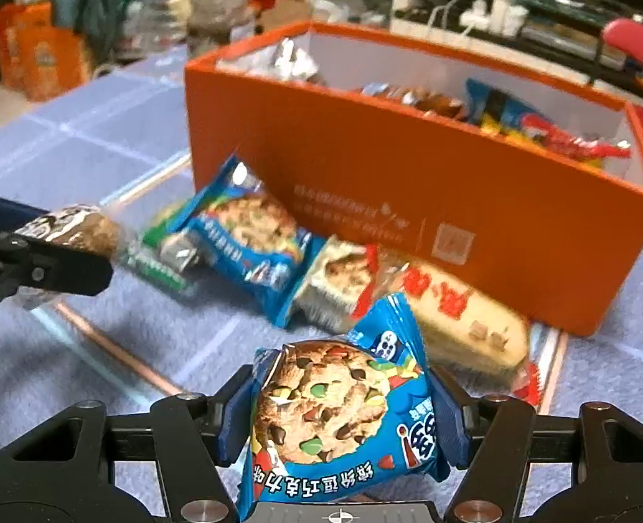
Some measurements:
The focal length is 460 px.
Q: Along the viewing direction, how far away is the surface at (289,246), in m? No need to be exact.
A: Around 0.26 m.
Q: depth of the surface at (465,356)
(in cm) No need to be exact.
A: It's about 21 cm away.
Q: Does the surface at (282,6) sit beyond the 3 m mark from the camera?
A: No
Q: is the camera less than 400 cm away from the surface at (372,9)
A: Yes
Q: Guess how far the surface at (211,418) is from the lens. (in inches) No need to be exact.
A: The surface at (211,418) sits about 4 in away.
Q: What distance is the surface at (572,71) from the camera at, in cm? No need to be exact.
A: The camera is 122 cm from the surface at (572,71).
